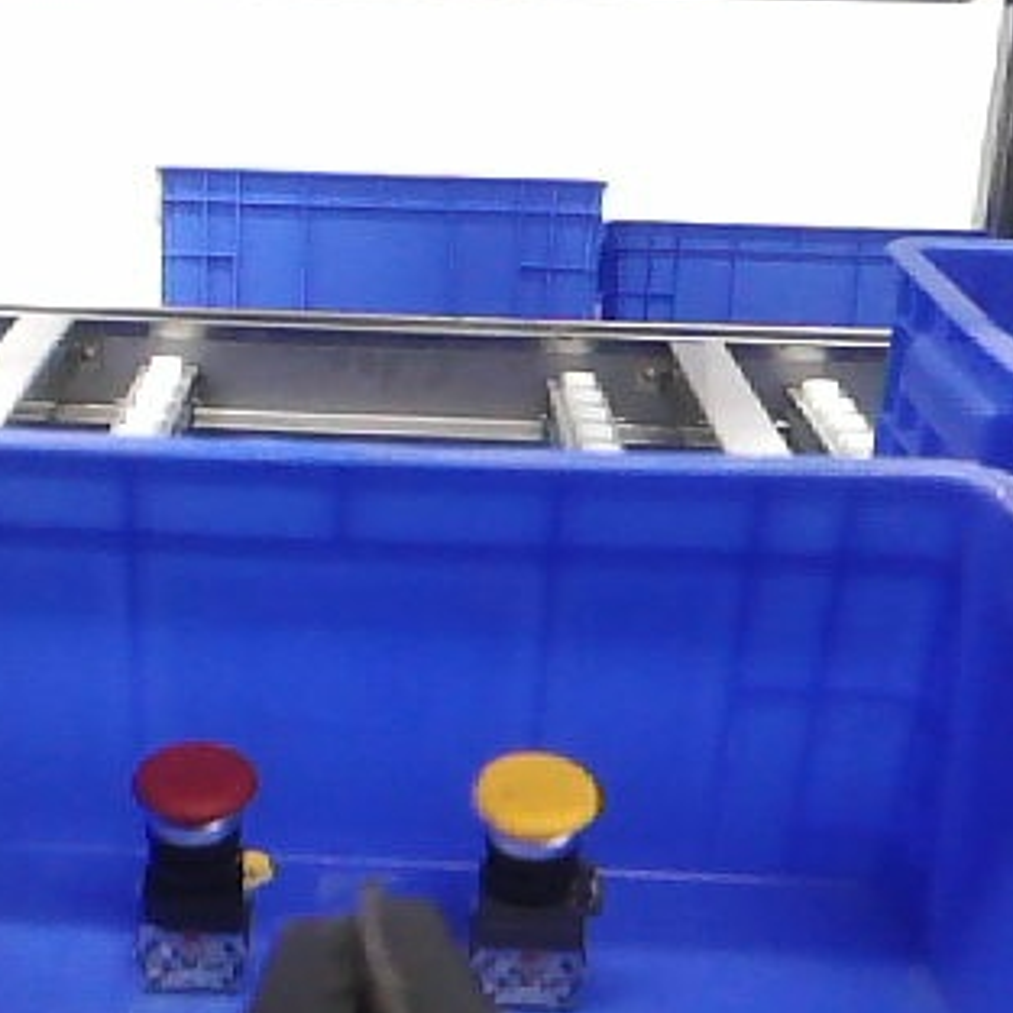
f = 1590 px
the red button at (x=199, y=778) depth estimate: 19 inches
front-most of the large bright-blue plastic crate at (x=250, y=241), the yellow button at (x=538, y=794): the yellow button
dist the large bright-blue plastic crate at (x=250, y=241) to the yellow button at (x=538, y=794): 45 inches
